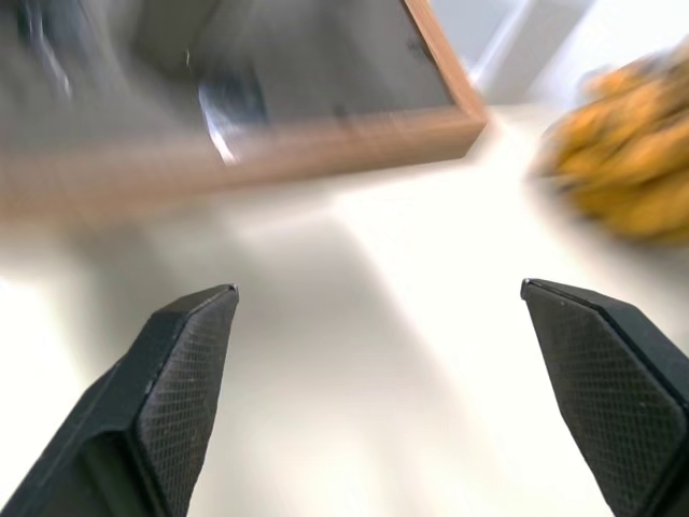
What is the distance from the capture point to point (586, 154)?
34.4 cm

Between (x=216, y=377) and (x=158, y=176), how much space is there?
2.31 inches

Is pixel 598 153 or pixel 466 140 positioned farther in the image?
pixel 598 153

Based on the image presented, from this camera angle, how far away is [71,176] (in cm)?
10.7

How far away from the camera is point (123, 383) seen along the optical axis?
0.062 meters

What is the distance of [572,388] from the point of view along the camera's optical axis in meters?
0.082

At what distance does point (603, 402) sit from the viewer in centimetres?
7.2

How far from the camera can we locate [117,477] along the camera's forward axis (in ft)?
0.188

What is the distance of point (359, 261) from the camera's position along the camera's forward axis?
275mm

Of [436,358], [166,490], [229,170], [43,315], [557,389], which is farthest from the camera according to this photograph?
[436,358]

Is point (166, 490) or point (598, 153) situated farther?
point (598, 153)

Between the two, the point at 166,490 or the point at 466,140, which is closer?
the point at 166,490

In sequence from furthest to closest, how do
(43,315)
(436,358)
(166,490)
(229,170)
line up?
1. (436,358)
2. (43,315)
3. (229,170)
4. (166,490)

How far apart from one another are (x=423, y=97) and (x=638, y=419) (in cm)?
12.3

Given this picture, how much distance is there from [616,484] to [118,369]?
8.1 cm

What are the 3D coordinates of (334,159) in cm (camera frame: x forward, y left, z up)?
(13.8, 0.2, 3.2)

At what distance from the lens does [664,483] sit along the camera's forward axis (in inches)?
2.38

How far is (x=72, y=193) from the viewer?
107mm

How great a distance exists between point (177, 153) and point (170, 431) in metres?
0.080

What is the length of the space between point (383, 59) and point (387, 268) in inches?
5.85

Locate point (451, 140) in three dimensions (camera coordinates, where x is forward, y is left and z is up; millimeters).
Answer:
(154, -41, 43)

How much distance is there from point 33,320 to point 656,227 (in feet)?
1.320

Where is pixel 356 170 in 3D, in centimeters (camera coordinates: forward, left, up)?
(14.6, -0.6, 3.0)
